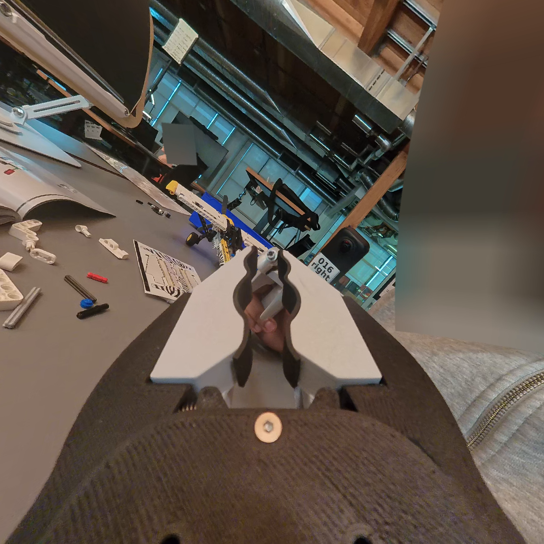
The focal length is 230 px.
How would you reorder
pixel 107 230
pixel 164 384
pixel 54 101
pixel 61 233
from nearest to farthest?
pixel 164 384 → pixel 61 233 → pixel 107 230 → pixel 54 101

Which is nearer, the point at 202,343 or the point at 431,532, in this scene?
the point at 431,532

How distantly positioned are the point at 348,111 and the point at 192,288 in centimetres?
435.0

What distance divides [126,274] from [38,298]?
3.78 inches

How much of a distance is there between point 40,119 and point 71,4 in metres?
4.493

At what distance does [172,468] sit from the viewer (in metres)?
0.044

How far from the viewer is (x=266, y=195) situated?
6.731ft

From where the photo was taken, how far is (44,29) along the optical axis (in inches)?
10.95

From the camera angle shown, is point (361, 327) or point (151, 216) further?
point (151, 216)

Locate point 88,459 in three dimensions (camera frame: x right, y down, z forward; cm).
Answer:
(-3.9, 4.0, 4.8)

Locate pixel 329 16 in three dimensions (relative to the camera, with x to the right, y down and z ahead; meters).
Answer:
(0.694, -3.072, 2.748)

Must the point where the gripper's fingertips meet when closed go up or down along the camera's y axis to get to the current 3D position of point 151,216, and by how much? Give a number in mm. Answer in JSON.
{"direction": "up", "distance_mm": 108}

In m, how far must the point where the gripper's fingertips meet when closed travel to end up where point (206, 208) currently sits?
0.338

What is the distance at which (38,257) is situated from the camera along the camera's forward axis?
0.181 m

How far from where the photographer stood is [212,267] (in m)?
0.492

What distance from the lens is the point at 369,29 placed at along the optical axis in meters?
2.326

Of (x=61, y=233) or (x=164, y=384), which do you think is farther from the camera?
(x=61, y=233)

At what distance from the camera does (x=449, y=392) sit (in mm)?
181

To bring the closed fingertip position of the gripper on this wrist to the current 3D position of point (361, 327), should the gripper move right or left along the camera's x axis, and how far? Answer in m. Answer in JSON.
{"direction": "right", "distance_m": 0.031}

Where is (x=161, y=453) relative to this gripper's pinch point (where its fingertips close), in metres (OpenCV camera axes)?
(-0.022, 0.051, -0.107)

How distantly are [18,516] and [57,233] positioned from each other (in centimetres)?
23.0

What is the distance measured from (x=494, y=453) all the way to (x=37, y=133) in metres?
0.765

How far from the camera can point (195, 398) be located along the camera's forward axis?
0.204ft

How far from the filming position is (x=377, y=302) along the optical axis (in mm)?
388

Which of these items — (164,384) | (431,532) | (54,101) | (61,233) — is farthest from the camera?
(54,101)

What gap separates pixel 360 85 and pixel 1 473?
319.8 cm

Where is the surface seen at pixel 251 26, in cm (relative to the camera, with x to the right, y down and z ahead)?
(-31.9, -376.3, 349.4)
